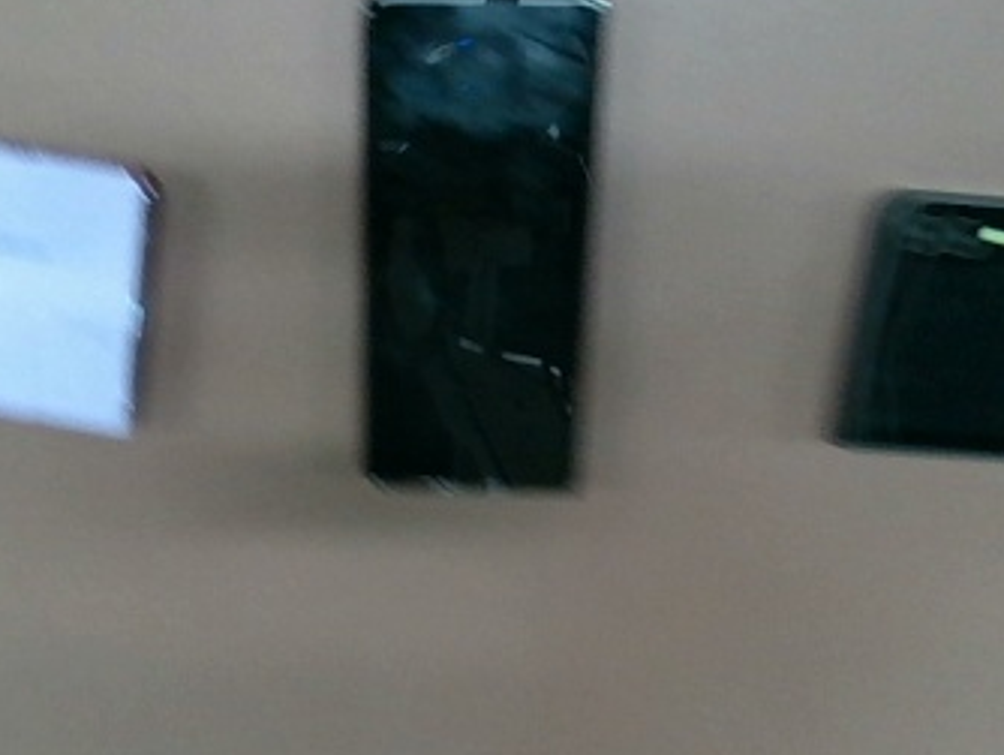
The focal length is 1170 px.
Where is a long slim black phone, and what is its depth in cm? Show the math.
Position in the image: (482, 76)
Edge pixels: (364, 235), (586, 242)
Span in pixels = √((586 − 364)² + (242 − 235)²) = 222 px
Physical span ≈ 6.9 cm
Depth = focal length × physical span / span in pixels = 1170 × 6.9 / 222 = 36.4 cm
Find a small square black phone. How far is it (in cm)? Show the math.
Position in the image: (978, 290)
Edge pixels: (951, 449), (995, 200)
Span in pixels = √((995 − 951)² + (449 − 200)²) = 253 px
Physical span ≈ 7.9 cm
Depth = focal length × physical span / span in pixels = 1170 × 7.9 / 253 = 36.5 cm
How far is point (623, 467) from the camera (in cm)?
39.5
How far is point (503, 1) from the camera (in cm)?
33.8
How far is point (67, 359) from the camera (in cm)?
37.3
